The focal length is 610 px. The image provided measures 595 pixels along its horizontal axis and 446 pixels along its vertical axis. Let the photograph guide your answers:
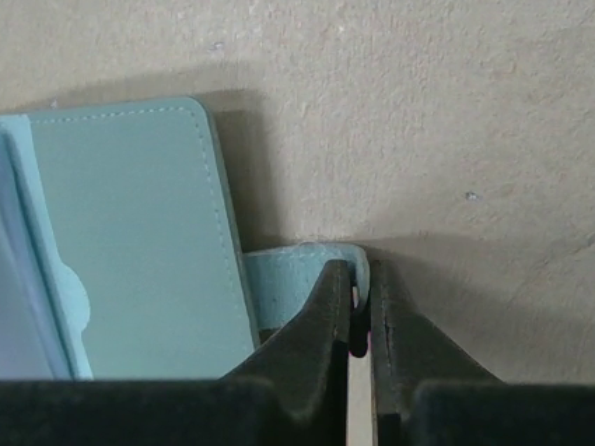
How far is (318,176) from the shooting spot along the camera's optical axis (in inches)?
5.91

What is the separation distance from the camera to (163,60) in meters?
0.157

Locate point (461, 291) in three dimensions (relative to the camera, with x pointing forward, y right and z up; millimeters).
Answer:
(145, 40, -17)

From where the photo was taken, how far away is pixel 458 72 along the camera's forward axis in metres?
0.129

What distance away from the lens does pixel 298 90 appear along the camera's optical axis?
145 mm

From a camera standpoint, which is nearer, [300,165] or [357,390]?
[357,390]

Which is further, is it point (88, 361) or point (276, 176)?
point (88, 361)

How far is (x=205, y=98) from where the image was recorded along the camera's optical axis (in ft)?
0.510

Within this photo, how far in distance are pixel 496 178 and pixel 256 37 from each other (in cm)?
6.5

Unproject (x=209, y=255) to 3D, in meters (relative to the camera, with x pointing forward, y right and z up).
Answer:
(0.158, -0.022, -0.008)

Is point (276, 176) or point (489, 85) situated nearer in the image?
point (489, 85)

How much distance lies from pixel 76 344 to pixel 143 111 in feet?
0.249

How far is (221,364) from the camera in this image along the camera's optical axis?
0.168 m

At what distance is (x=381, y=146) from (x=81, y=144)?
78 millimetres

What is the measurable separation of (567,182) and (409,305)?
0.048 m

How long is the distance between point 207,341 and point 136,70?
2.89 inches

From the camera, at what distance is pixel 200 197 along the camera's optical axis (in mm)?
154

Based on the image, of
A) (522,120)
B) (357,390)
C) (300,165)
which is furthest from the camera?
(300,165)

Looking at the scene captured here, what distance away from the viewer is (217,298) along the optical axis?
16.1 cm

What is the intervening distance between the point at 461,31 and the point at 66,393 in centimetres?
11.5

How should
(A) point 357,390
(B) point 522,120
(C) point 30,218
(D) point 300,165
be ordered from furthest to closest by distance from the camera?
(C) point 30,218 → (D) point 300,165 → (B) point 522,120 → (A) point 357,390

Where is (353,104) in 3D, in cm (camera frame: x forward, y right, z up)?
(14.1, 1.3, 2.8)

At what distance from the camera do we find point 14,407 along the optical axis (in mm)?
36
